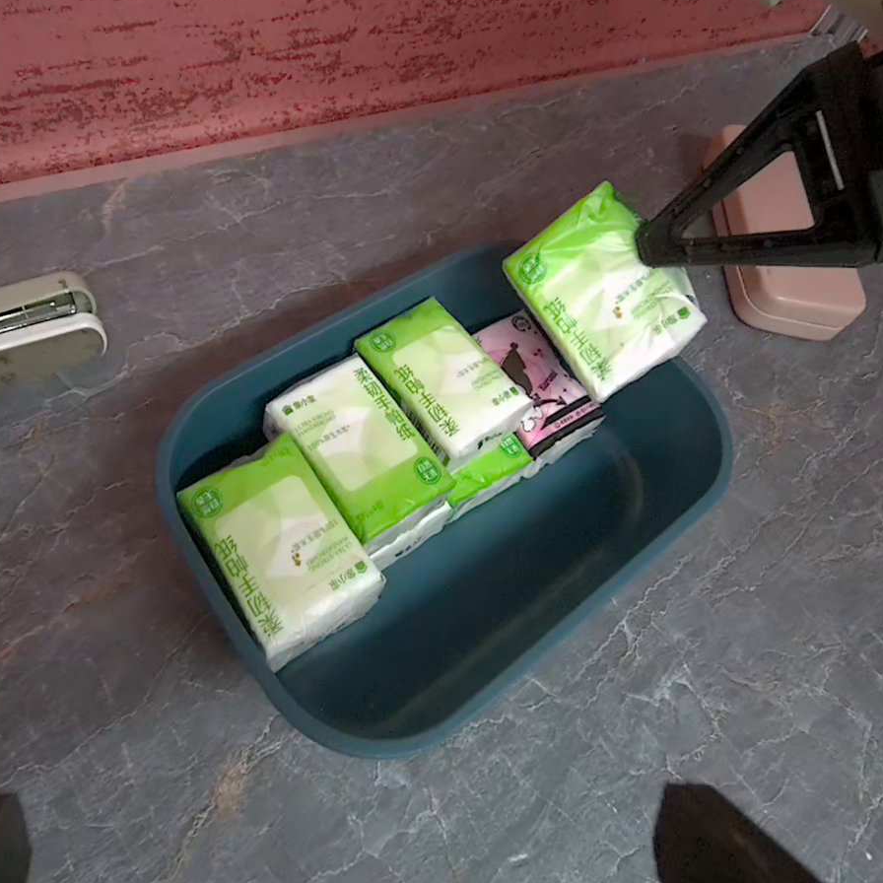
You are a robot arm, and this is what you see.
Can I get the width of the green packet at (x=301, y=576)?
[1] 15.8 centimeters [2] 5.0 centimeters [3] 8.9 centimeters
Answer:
[2] 5.0 centimeters
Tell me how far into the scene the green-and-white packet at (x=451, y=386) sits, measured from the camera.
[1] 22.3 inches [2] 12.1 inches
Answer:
[2] 12.1 inches
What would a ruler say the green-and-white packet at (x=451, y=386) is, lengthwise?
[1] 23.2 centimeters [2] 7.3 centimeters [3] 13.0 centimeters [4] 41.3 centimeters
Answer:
[2] 7.3 centimeters
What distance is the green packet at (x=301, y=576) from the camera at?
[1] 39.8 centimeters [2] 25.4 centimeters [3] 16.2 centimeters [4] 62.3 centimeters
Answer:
[2] 25.4 centimeters
